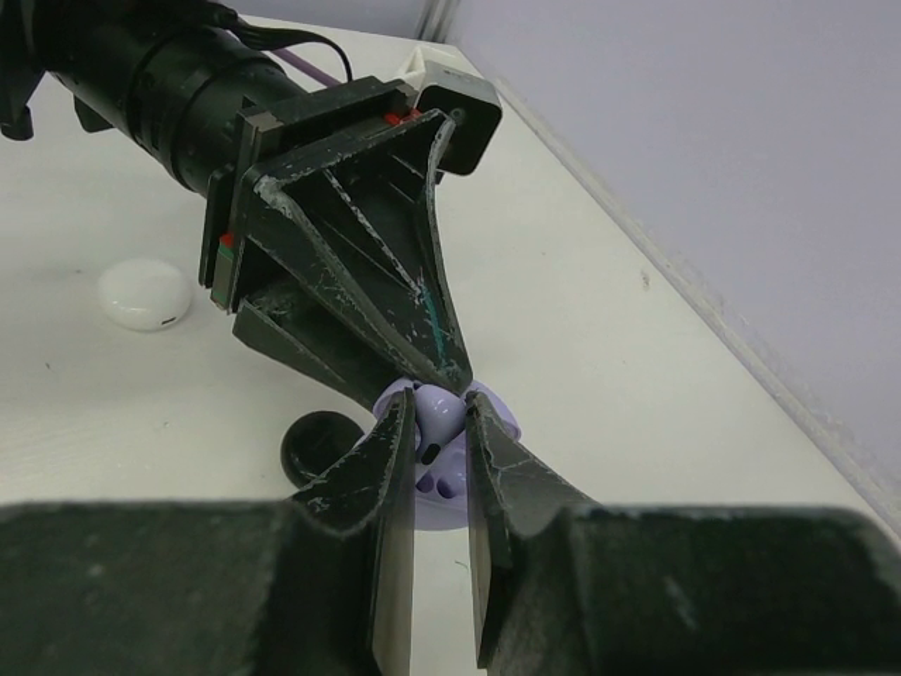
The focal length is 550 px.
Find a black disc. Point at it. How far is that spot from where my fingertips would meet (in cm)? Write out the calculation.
Where the fingertips would meet: pixel (443, 402), depth ≈ 14.9 cm
Black disc: pixel (320, 437), depth ≈ 29.7 cm
Forward = object depth − fingertip depth = 29.7 − 14.9 = 14.8 cm
Right of the fingertips ≈ -6.9 cm
Down from the fingertips ≈ 3.6 cm
Total distance = √(forward² + right² + down²) = √(14.8² + (-6.9)² + 3.6²) = 16.7 cm
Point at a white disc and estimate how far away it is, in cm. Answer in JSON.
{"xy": [145, 292], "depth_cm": 31.7}
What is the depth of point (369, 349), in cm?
17.4
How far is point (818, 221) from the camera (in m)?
0.477
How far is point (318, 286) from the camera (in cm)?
15.9
